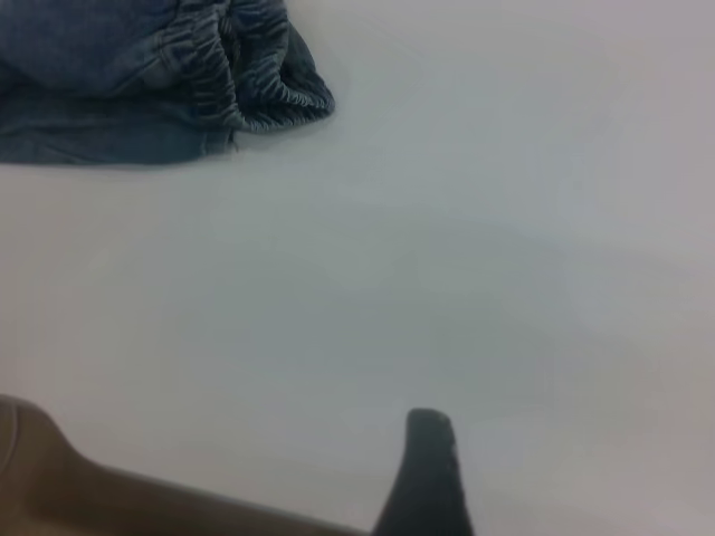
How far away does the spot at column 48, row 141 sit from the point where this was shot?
~50.0 cm

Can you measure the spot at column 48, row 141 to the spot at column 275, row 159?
~16.7 cm

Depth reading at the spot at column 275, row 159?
~49.0 cm

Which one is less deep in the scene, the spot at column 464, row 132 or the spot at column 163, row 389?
the spot at column 163, row 389

